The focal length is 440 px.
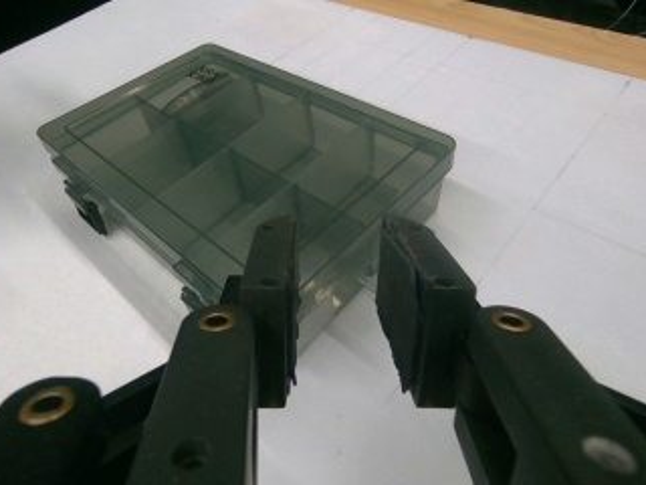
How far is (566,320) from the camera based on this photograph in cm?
20.1

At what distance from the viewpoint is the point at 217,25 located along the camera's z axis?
0.427 m

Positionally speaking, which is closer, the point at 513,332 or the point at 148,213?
the point at 513,332

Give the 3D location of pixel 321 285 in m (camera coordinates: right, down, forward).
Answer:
(-0.001, 0.017, 0.176)

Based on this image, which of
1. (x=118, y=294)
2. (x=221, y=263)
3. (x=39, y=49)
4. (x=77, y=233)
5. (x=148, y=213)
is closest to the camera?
(x=221, y=263)

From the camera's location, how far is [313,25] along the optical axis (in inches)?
15.98

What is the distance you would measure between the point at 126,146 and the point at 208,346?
0.693 ft

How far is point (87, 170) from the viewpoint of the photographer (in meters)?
0.224

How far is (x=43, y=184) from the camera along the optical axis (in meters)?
0.295

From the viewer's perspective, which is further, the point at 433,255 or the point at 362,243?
the point at 362,243

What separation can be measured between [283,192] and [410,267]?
132mm

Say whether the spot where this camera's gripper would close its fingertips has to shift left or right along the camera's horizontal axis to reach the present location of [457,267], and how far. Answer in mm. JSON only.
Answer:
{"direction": "right", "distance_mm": 21}

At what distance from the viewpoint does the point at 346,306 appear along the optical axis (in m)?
0.214

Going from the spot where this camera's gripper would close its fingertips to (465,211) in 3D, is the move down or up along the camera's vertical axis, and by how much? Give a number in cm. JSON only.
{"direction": "up", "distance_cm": 2.4}

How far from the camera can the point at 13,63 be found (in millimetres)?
419

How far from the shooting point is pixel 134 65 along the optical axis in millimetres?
392

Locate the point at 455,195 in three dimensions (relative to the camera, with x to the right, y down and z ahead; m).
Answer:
(0.075, -0.027, 0.255)

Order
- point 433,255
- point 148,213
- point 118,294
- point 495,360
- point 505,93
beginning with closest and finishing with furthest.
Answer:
1. point 495,360
2. point 433,255
3. point 148,213
4. point 118,294
5. point 505,93

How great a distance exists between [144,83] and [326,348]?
20.8cm

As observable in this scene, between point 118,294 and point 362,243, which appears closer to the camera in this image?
point 362,243

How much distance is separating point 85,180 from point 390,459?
19.8 cm

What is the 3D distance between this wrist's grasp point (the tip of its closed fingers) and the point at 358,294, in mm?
108

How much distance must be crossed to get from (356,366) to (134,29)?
16.72 inches

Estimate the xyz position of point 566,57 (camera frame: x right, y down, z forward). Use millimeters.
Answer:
(197, -150, 362)

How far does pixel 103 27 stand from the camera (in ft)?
1.482

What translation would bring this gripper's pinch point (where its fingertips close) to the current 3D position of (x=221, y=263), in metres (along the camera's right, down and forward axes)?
(-0.046, 0.002, 0.065)

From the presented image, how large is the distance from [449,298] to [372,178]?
0.444ft
